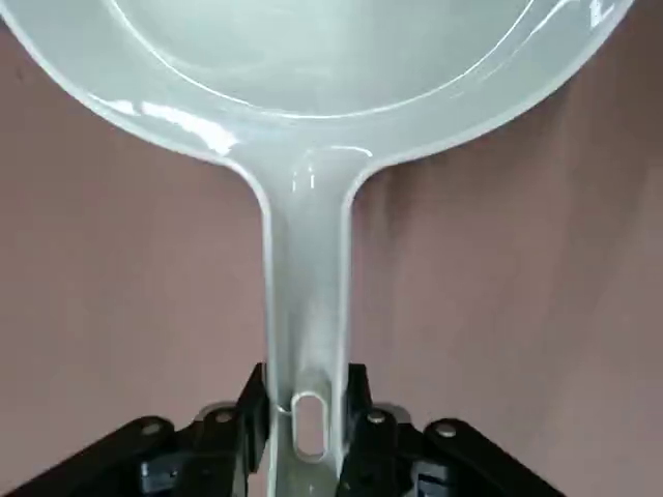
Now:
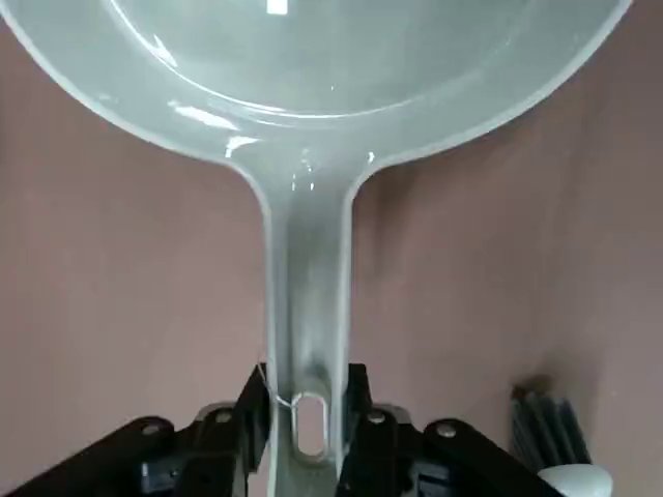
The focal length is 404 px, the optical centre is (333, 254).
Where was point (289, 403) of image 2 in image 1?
moved
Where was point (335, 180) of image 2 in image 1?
moved
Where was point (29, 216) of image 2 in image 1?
out of view
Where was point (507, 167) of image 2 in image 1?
out of view
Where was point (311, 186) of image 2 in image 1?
moved
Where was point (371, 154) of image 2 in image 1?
moved
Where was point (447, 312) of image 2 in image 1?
out of view
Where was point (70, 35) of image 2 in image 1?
out of view
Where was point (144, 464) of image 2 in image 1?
on the gripper
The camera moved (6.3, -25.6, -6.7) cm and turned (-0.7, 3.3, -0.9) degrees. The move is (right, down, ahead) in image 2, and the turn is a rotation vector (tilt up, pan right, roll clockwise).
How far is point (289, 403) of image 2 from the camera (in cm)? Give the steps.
In image 1: it moved, so can't triangulate
Depth by eye ≈ 14.2 cm
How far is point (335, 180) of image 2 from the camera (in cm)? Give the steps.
In image 1: it moved, so can't triangulate
Depth by eye ≈ 14.7 cm
